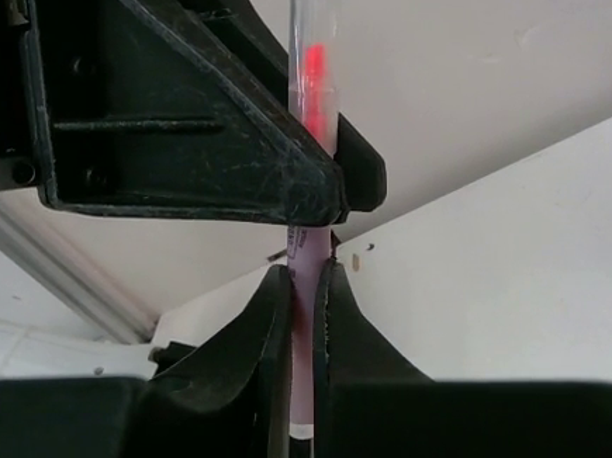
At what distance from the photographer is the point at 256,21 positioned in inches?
6.18

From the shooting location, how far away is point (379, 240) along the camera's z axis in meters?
0.616

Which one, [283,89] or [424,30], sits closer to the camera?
[283,89]

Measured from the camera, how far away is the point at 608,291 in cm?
40.4

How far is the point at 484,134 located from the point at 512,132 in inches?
1.18

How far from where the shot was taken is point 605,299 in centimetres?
40.1

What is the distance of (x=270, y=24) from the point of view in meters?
0.526

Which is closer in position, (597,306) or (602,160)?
(597,306)

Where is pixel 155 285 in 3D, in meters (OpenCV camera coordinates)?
(-0.199, 0.075, 0.748)

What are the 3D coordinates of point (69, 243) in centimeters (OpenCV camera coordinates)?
(-28.9, 1.7, 69.2)

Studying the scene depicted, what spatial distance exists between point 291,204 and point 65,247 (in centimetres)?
63.2

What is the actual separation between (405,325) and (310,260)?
1.265ft

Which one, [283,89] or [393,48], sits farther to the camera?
[393,48]

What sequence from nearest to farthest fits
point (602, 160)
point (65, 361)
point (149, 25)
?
1. point (149, 25)
2. point (65, 361)
3. point (602, 160)

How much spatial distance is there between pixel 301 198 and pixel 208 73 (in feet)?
0.122

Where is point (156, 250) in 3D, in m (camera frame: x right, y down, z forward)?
(-0.188, 0.027, 0.712)

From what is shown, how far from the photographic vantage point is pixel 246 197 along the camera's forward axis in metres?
0.133

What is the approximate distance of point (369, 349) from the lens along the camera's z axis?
88 millimetres

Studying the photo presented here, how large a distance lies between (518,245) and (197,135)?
0.415m

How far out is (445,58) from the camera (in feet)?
1.768

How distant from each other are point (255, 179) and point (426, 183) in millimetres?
519

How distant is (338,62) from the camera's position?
1.794 ft

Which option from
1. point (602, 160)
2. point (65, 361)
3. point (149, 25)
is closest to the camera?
point (149, 25)
